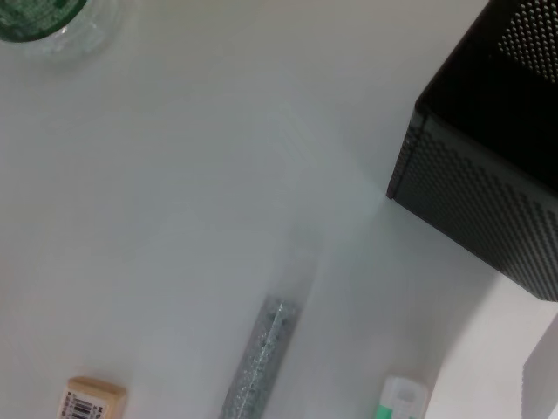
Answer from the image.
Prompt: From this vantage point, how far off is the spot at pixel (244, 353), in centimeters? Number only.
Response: 20.2

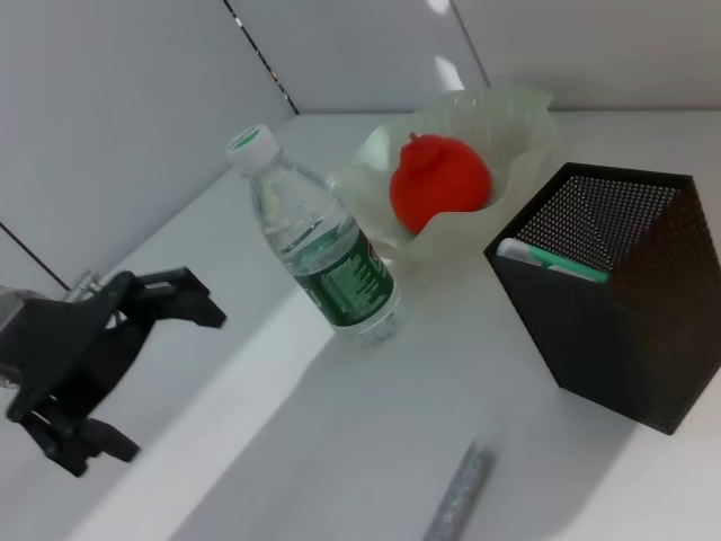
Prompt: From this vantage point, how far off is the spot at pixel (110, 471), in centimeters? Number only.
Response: 55.4

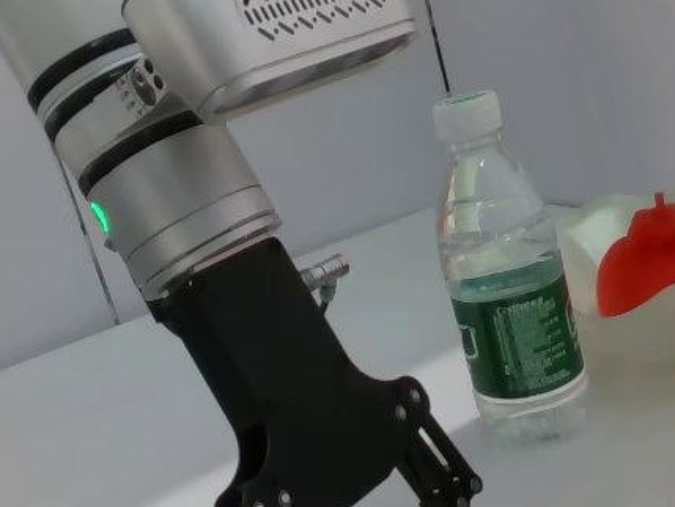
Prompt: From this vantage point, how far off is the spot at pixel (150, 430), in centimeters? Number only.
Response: 64.3

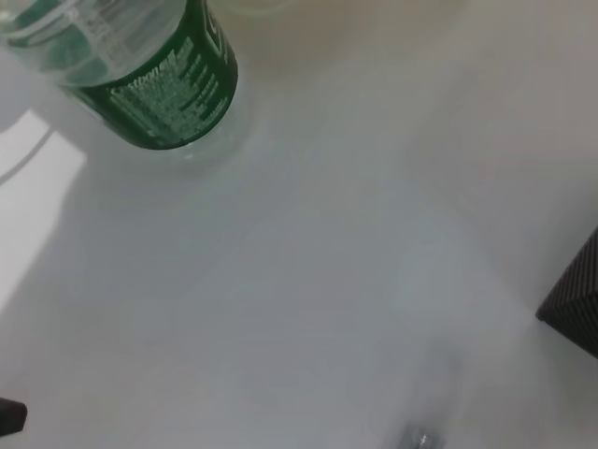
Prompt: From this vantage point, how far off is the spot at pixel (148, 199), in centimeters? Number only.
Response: 25.1

